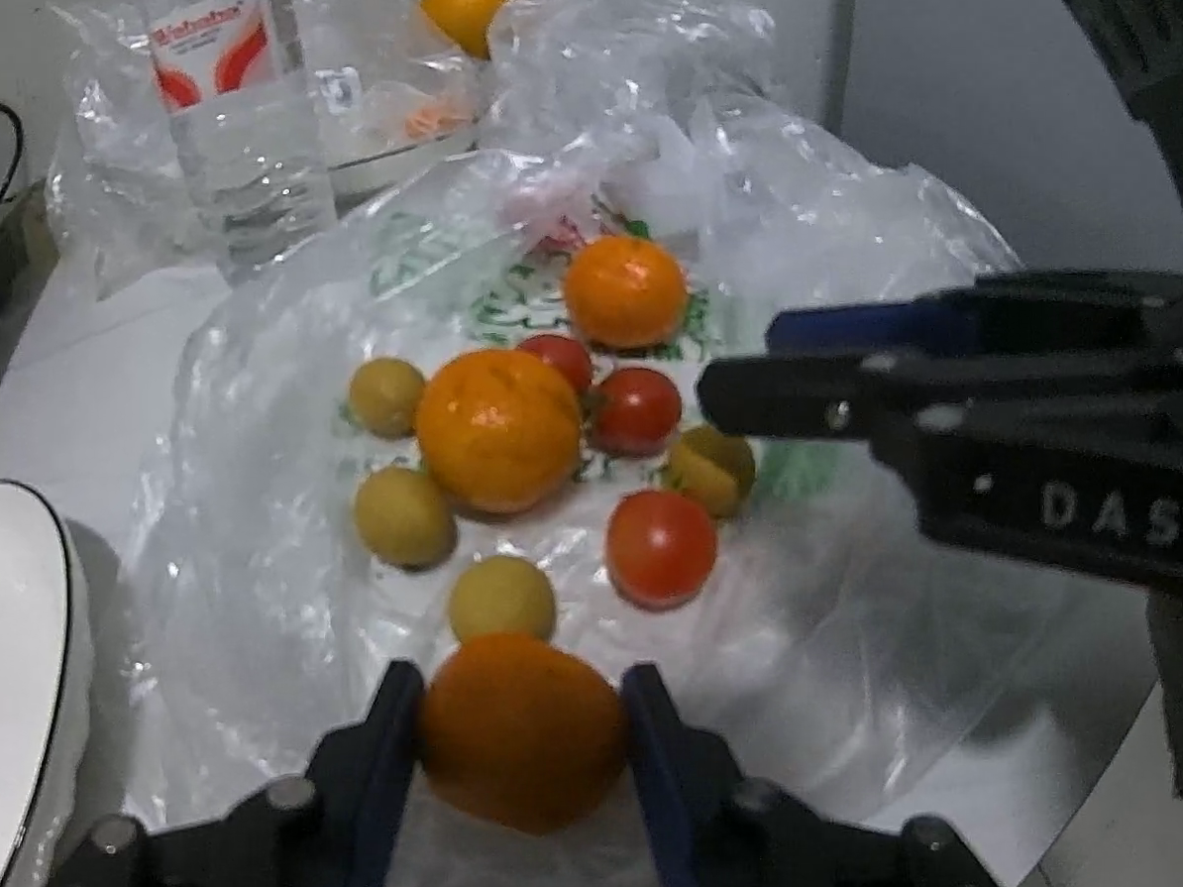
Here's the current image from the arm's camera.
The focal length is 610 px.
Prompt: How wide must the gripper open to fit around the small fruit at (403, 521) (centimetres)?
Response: Maybe 2.4 cm.

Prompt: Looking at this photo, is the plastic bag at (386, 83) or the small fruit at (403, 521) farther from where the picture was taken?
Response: The plastic bag.

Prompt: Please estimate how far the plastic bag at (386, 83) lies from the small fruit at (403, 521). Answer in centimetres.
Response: Straight line: 31.6 cm.

